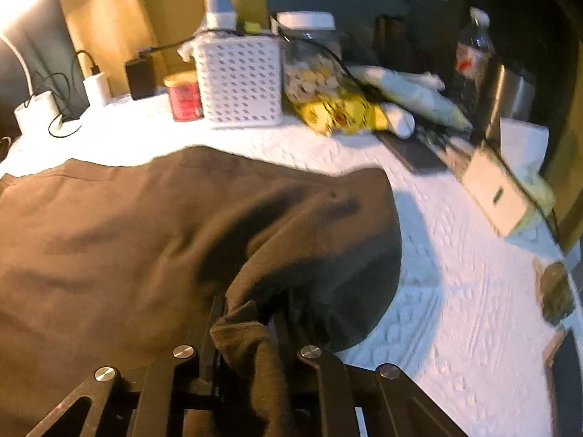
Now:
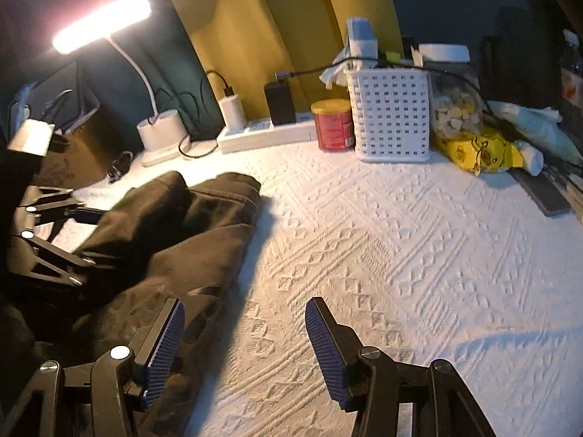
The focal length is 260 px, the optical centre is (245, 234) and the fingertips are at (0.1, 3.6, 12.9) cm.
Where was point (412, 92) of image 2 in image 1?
[259, 59]
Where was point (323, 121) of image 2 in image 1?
[175, 93]
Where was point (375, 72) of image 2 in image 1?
[221, 42]
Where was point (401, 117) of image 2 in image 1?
[248, 83]
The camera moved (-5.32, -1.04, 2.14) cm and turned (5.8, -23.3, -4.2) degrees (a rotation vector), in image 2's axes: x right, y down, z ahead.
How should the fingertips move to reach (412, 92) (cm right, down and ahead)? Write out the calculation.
Match in image 1: (259, 59)
Lens distortion: too large to triangulate
Estimated depth: about 20.6 cm
Right of the camera: about 17.9 cm
Down from the camera: about -15.2 cm
From the fingertips = (right, down, depth) - fingertips = (17.9, -15.2, 20.6) - (0.1, 3.6, 12.9) = (17.8, -18.8, 7.7) cm
Between the fingers? no
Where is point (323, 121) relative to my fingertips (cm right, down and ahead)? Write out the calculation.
Match in image 1: (175, 93)
Lens distortion: too large to triangulate
Estimated depth: about 30.2 cm
Right of the camera: about 10.0 cm
Down from the camera: about -14.4 cm
From the fingertips = (right, down, depth) - fingertips = (10.0, -14.4, 30.2) - (0.1, 3.6, 12.9) = (9.9, -18.0, 17.3) cm
Between the fingers? no
